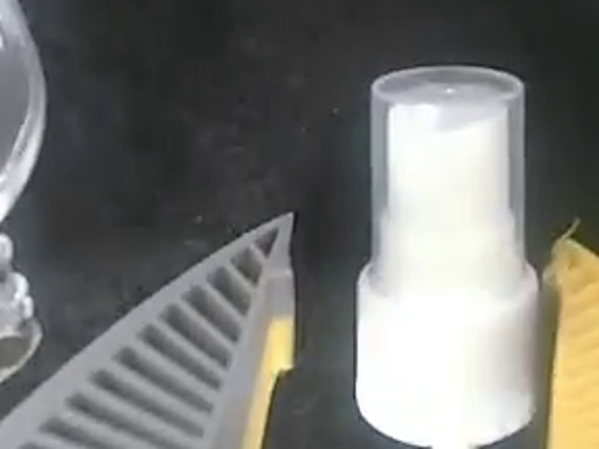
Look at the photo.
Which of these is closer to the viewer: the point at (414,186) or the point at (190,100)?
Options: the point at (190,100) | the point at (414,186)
the point at (414,186)
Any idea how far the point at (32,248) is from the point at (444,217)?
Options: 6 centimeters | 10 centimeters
6 centimeters
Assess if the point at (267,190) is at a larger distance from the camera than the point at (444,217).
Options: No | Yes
Yes
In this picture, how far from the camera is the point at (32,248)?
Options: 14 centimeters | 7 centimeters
14 centimeters
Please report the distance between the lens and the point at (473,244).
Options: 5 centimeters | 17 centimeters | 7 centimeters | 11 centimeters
11 centimeters
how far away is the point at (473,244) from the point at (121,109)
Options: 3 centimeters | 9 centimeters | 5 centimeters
5 centimeters
